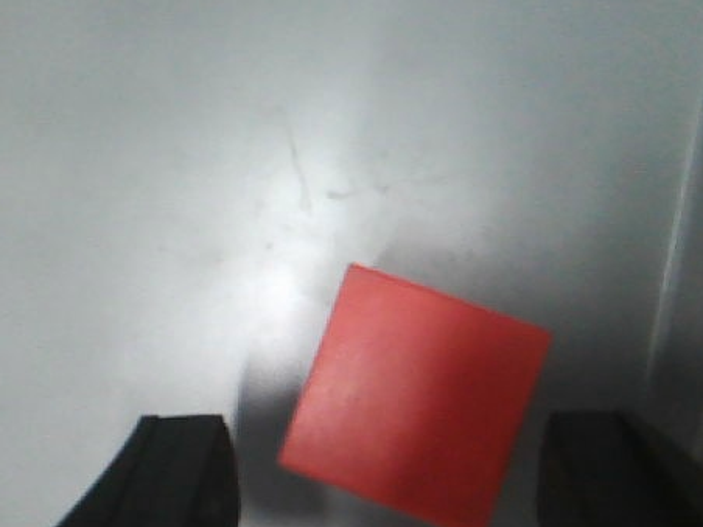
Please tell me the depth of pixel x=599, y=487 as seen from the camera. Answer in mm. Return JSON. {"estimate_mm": 94}
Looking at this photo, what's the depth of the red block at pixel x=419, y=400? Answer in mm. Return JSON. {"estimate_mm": 124}
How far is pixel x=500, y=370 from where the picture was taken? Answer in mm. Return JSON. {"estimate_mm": 123}
